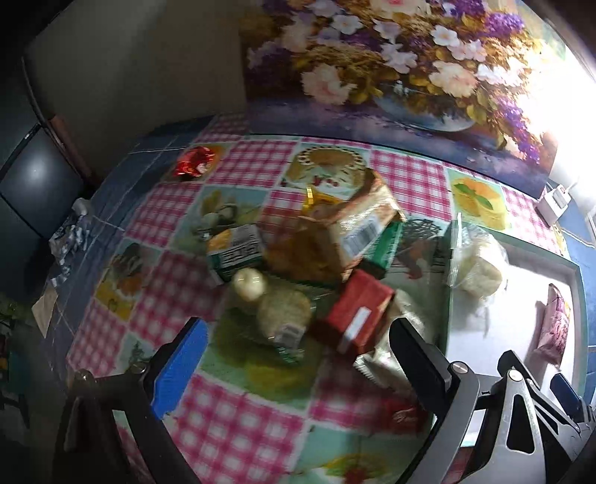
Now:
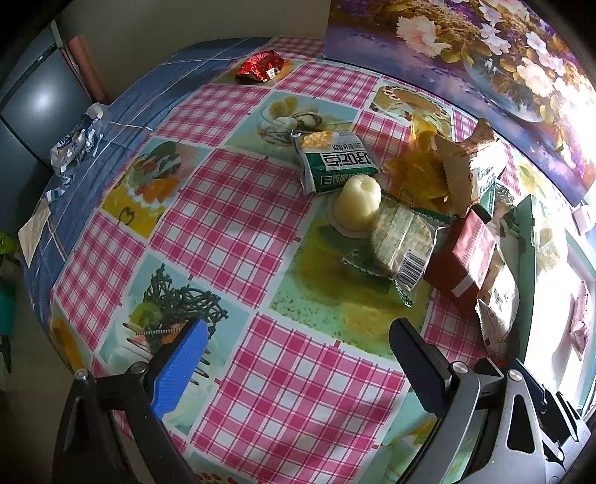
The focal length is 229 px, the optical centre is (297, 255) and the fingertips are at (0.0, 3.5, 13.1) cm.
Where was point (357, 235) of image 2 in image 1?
[256, 313]
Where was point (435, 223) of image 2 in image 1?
[318, 292]
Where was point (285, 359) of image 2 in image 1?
[212, 403]
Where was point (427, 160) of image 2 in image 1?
[302, 238]
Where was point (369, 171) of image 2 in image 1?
[256, 260]
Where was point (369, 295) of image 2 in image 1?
[266, 358]
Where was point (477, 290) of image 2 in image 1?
[358, 347]
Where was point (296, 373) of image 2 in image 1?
[220, 413]
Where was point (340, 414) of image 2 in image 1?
[254, 444]
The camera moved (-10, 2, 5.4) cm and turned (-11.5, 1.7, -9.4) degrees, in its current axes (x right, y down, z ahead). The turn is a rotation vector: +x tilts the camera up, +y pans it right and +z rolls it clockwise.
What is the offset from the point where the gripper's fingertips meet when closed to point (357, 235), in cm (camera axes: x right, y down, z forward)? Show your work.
Match in image 1: (256, 313)
Lens distortion: small
Without the rotation = (256, 313) rotated by (11.5, -1.7, 9.4) degrees = (245, 258)
Disparity in x = 245 - 357 = -112 px
Pixels from centre = 245 - 297 = -52 px
Depth = (focal length * move right - pixels from centre * move ahead) / disparity = (229 * (-10) - (-52) * 5.4) / (-112) = (-2290 - (-280.8)) / (-112) = -2009.2 / (-112) = 17.9 cm
Right of the camera ~ 4.9 cm
Down from the camera ~ -1.6 cm
From the fingertips = (right, down, depth) - fingertips = (4.9, -1.6, 17.9) - (0.0, 3.5, 13.1) = (4.9, -5.1, 4.8) cm
Would the fingertips close on that exact spot? no
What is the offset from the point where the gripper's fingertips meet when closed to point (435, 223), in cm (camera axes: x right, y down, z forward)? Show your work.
Match in image 1: (318, 292)
Lens distortion: too large to triangulate
Depth by eye ~ 15.7 cm
Right of the camera ~ 11.0 cm
Down from the camera ~ -2.6 cm
From the fingertips = (right, down, depth) - fingertips = (11.0, -2.6, 15.7) - (0.0, 3.5, 13.1) = (11.0, -6.1, 2.6) cm
Would the fingertips close on that exact spot? no
